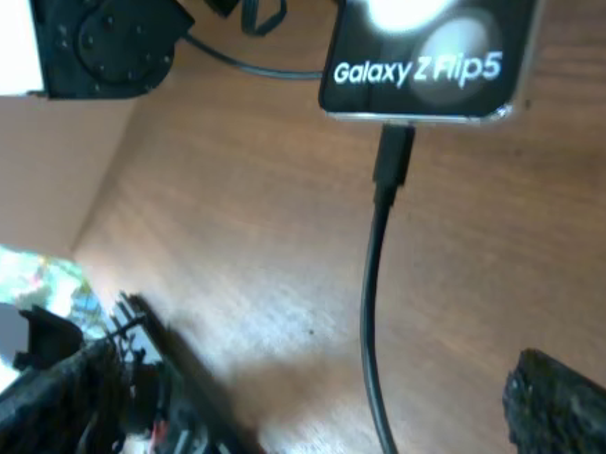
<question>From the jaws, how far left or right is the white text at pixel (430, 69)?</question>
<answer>0.030 m right</answer>
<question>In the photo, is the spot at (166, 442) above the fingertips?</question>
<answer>no</answer>
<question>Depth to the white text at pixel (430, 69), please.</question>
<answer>about 0.125 m</answer>
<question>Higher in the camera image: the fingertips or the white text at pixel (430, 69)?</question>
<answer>the white text at pixel (430, 69)</answer>
